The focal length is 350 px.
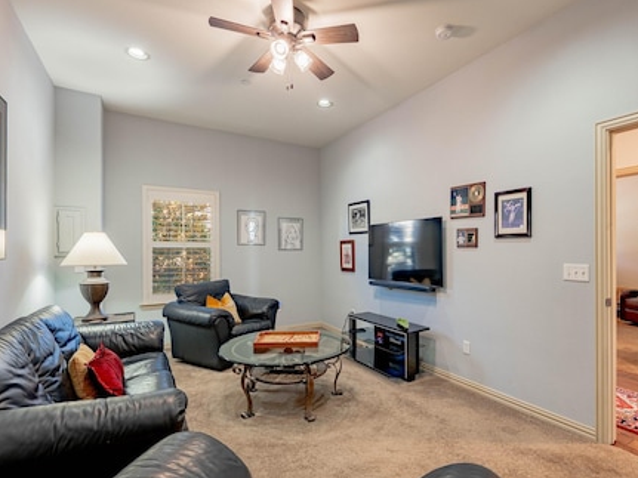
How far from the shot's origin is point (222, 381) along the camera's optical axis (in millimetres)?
3322

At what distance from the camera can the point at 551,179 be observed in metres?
2.49

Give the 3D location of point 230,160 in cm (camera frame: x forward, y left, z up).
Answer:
(517, 124, 110)

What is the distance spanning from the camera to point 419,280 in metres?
3.52

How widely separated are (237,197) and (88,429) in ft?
13.6

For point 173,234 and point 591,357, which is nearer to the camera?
point 591,357

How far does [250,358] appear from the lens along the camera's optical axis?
2587 mm

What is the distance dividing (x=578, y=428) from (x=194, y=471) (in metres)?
2.53

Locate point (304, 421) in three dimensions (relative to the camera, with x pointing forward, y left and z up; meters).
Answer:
(2.52, 0.10, -1.38)

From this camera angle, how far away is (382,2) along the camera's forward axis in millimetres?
2457

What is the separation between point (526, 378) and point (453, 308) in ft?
2.85

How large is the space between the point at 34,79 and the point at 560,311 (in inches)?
181

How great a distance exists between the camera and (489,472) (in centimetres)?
96

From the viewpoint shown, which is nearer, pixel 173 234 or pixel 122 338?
pixel 122 338

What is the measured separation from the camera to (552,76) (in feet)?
8.28

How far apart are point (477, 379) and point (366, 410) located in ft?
3.61

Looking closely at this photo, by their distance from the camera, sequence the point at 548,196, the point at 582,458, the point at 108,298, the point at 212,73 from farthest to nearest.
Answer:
the point at 108,298 → the point at 212,73 → the point at 548,196 → the point at 582,458

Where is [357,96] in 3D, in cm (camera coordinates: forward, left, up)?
(390, -45, 154)

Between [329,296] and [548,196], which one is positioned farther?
[329,296]

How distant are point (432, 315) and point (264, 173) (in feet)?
10.8

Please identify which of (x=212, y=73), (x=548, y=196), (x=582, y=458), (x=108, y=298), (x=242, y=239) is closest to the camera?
(x=582, y=458)

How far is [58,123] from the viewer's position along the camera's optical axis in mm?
3927

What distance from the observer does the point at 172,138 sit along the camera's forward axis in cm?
483
